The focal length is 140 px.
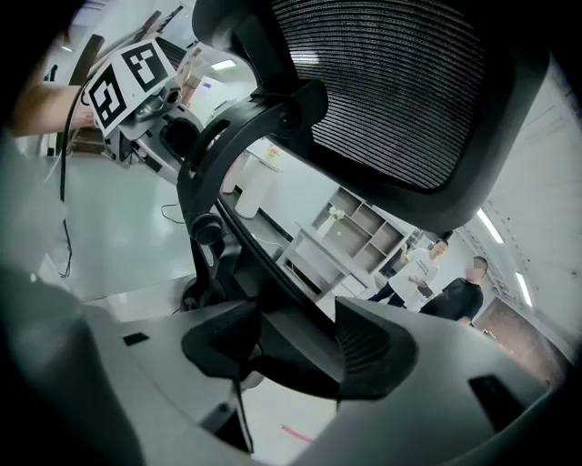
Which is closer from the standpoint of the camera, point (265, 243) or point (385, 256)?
point (385, 256)

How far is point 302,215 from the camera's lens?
172.1 centimetres

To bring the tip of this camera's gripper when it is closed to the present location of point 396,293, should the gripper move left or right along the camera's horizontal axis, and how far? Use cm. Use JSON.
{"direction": "right", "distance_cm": 134.7}

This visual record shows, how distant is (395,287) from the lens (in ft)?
4.895

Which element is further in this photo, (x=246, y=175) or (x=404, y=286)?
(x=246, y=175)

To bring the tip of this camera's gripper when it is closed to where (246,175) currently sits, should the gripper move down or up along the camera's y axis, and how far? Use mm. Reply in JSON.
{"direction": "up", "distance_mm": 950}

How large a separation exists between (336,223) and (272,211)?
3.019 feet

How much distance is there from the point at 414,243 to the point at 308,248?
3676 millimetres

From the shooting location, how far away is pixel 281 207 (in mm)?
1875

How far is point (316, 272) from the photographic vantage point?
1.685 metres

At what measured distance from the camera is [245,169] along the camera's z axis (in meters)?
2.013

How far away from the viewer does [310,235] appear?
131.2cm

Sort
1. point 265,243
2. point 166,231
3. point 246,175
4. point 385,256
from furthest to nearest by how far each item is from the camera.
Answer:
point 246,175, point 265,243, point 385,256, point 166,231

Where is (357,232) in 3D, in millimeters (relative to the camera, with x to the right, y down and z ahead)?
(741, 4, 1490)

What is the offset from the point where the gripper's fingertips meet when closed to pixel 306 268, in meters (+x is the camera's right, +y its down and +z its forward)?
(0.185, 0.407, 1.622)

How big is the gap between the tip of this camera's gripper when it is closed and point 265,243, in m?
1.600

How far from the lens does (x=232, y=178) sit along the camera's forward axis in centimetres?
193.9

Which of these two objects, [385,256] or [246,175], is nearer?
[385,256]

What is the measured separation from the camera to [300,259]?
1.774 m

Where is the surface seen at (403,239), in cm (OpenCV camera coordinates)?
(116.3, 8.1, 122.7)

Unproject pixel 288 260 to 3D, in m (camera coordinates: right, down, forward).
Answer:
(-0.061, 0.404, 1.915)

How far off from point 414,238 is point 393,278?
111.29 inches

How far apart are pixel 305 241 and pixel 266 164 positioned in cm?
107.1

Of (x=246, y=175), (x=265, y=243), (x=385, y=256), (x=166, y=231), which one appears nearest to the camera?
(x=166, y=231)

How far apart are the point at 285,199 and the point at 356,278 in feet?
4.152

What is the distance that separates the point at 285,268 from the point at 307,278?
342mm

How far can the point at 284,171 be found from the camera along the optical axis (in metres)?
1.742
